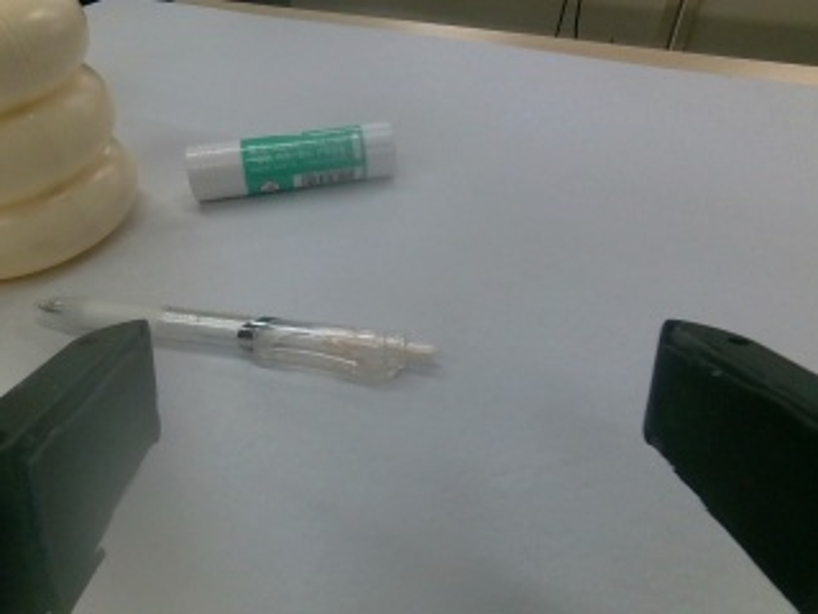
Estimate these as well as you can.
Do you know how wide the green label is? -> Around 0.02m.
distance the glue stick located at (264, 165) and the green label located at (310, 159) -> Around 0.02m.
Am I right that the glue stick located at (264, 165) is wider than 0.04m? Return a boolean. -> False
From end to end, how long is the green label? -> Around 0.05m.
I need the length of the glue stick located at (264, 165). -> Around 0.09m.
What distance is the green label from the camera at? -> Around 0.25m.
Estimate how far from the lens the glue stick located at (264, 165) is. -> Around 0.25m.
